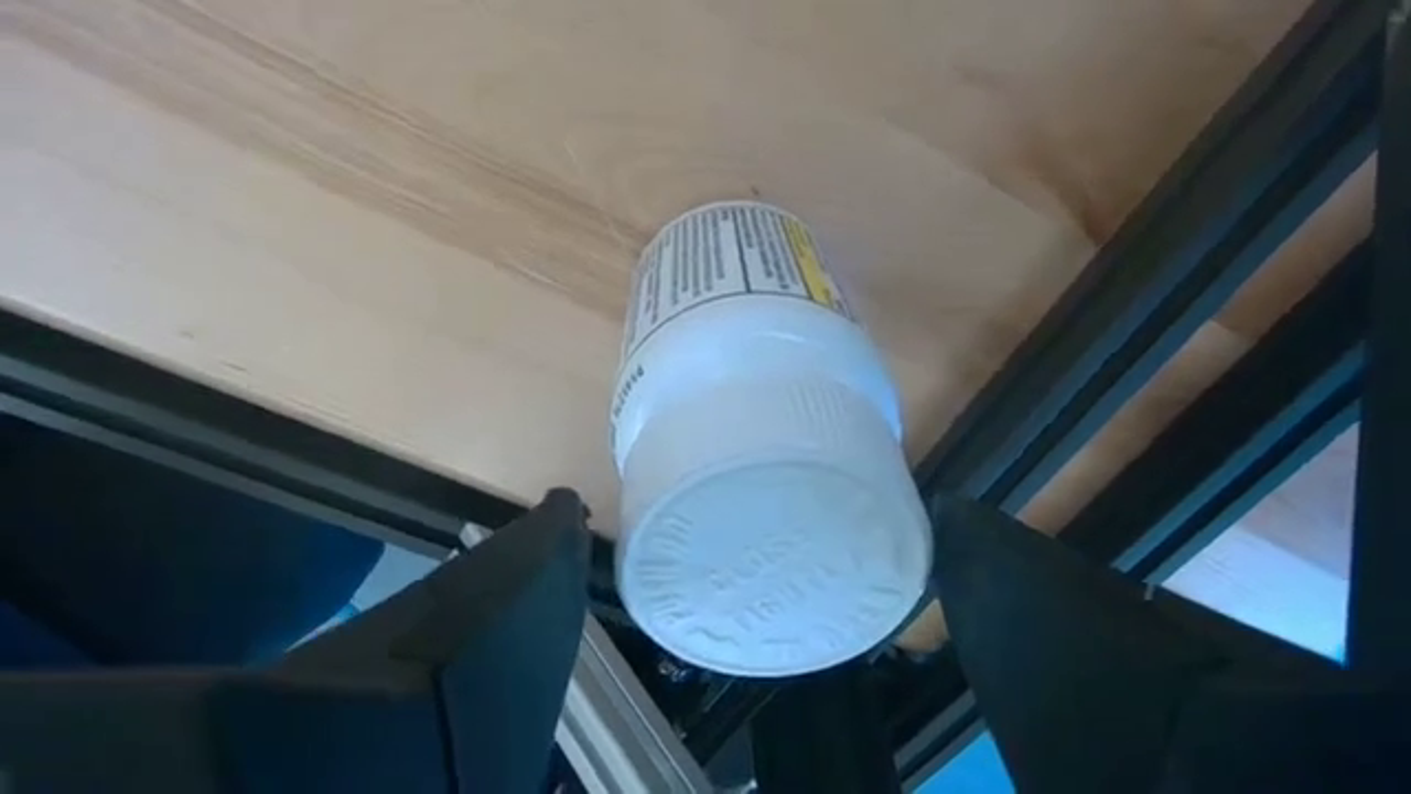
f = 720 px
### Is the white bottle more than 8.7 centimetres wide, edge to edge?
no

